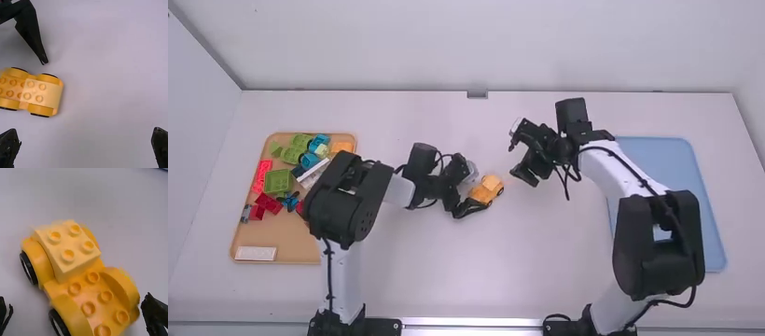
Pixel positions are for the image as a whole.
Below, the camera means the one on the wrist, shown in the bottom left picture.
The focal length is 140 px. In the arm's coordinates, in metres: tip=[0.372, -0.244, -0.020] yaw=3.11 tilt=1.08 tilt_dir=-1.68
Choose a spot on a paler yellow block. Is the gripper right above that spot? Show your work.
Paler yellow block: pixel (66, 251)
Going straight down, the gripper lands at: (72, 304)
Offset right in the picture ≈ -0.007 m
Offset up in the picture ≈ 0.028 m
Picture right, in the arm's axes = (cos(yaw), sin(yaw)) = (cos(3.11), sin(3.11)) = (-1.000, 0.032)
Picture up, in the arm's axes = (-sin(yaw), cos(yaw)) = (-0.032, -1.000)
Move = offset right × picture right + offset up × picture up = -0.007 × (-1.000, 0.032) + 0.028 × (-0.032, -1.000) = (0.006, -0.028) m
New position = tip + move = (0.372, -0.244) + (0.006, -0.028) = (0.378, -0.272) m
Length of the move = √(0.006² + (-0.028)²) = 0.029 m
Lined up (within 0.02 m)? 0.029 ≥ 0.02, so no
